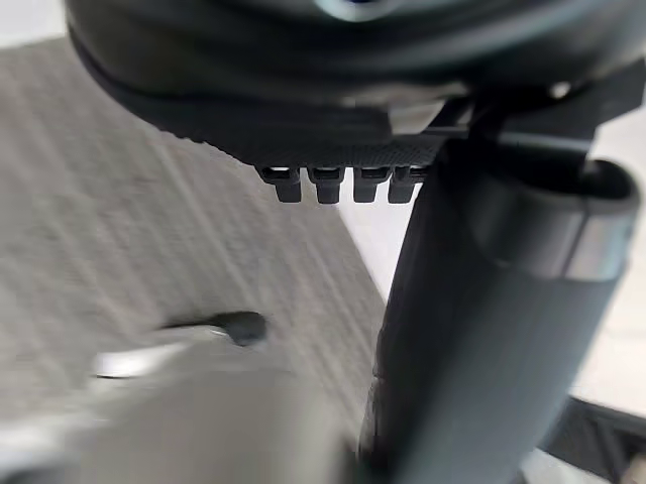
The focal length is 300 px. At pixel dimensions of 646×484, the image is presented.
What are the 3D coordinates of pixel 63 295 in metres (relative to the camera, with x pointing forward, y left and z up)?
(0.485, 0.442, -0.063)

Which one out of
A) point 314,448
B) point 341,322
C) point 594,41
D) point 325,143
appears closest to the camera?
point 594,41

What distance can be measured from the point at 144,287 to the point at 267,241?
23.6 centimetres

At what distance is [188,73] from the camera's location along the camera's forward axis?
0.046m

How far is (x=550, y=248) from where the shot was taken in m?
0.044

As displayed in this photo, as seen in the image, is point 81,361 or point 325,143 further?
point 81,361

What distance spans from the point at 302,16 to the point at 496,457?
85 mm

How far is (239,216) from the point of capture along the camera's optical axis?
2.014ft

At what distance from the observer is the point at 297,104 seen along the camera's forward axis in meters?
0.049

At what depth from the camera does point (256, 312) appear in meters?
0.615

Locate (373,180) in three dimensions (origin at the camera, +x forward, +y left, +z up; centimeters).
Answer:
(11.7, -1.5, 3.0)

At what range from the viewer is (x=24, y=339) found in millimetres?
459

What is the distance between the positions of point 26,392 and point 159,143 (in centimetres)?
46.0

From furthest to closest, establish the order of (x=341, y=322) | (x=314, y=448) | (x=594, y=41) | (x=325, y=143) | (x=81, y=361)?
(x=341, y=322) → (x=81, y=361) → (x=314, y=448) → (x=325, y=143) → (x=594, y=41)

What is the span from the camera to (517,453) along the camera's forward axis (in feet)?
0.202

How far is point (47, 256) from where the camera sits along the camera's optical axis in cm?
48.0

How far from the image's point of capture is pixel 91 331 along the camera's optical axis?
49.8 cm

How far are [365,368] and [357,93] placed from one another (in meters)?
0.734

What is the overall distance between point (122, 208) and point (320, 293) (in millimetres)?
407

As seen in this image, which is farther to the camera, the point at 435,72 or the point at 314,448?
the point at 314,448

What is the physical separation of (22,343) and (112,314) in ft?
0.407

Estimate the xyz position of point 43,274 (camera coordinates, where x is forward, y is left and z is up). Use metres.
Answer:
(0.476, 0.467, -0.028)

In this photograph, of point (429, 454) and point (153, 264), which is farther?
point (153, 264)
